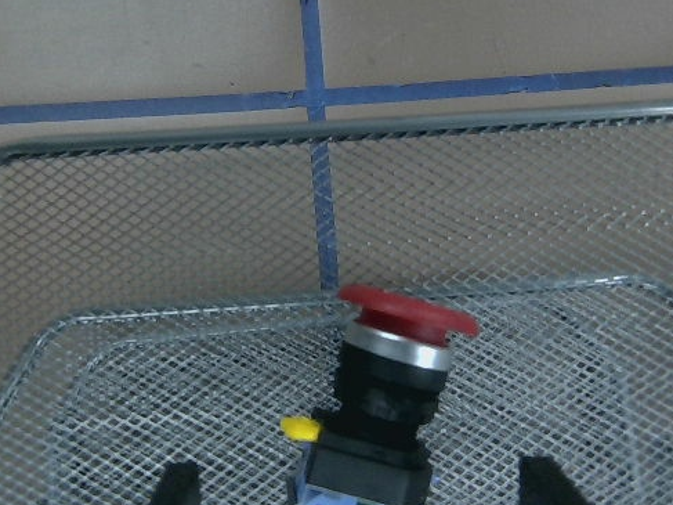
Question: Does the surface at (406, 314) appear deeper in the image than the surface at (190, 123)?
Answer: Nope.

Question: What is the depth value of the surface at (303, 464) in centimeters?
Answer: 26.3 cm.

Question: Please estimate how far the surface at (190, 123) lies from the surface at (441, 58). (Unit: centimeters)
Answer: 14.5 cm.

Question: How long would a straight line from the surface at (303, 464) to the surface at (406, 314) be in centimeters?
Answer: 7.6 cm.

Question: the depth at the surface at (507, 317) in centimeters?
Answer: 35.1 cm.

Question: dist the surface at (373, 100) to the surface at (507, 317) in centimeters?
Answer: 14.0 cm.

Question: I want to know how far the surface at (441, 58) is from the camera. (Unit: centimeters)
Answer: 36.5 cm.

